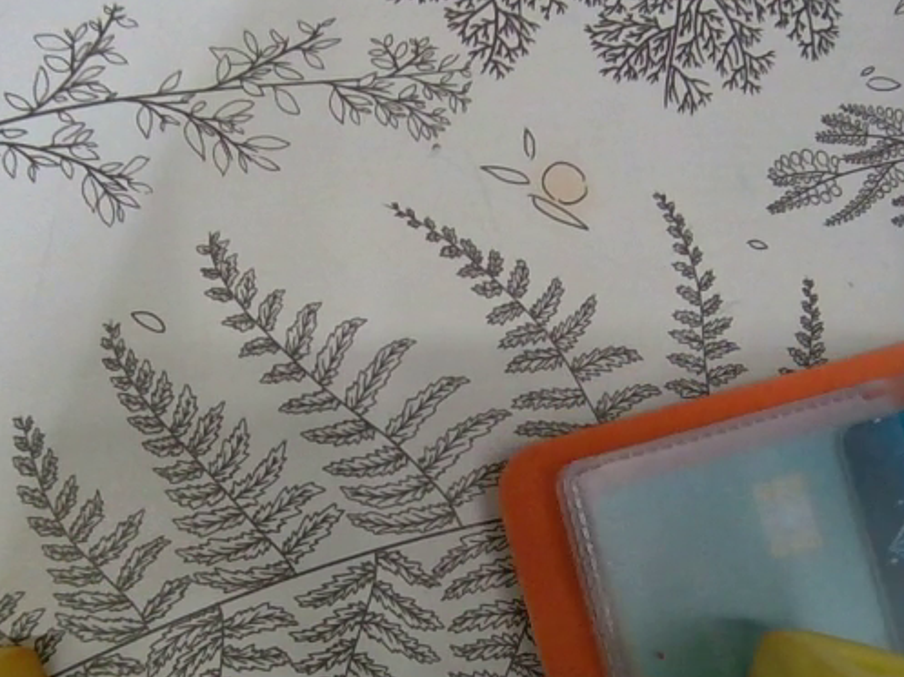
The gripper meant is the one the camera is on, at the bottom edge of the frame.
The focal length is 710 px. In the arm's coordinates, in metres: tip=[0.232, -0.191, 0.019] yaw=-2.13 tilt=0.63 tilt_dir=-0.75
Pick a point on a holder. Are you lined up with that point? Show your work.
Holder: at (548, 579)
Spot straight below the gripper: (387, 664)
Offset right in the image ≈ 0.023 m
Offset up in the image ≈ 0.012 m
Image right, in the arm's axes = (cos(yaw), sin(yaw)) = (cos(-2.13), sin(-2.13)) = (-0.531, -0.848)
Image up, in the arm's axes = (-sin(yaw), cos(yaw)) = (0.848, -0.531)
Move = offset right * image right + offset up * image up = 0.023 * (-0.531, -0.848) + 0.012 * (0.848, -0.531) = (-0.002, -0.026) m
New position = tip + move = (0.232, -0.191) + (-0.002, -0.026) = (0.230, -0.217) m
Length of the move = sqrt((-0.002)^2 + (-0.026)^2) = 0.026 m
Lined up (within 0.02 m)? 0.026 >= 0.02, so no
